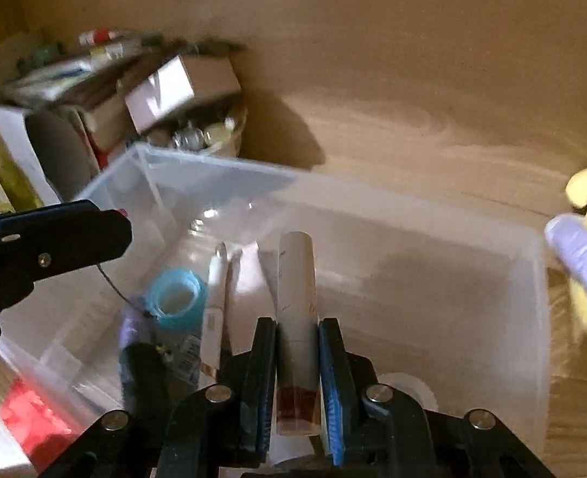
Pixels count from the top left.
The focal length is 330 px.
please estimate depth for the spot at pixel <447, 327> 0.19 meters
If I drew a straight line from the spot at pixel <382, 333> to the spot at pixel <217, 388>, how long would it be? 0.13 meters
Report the depth value at the spot at pixel <311, 23>. 0.22 meters
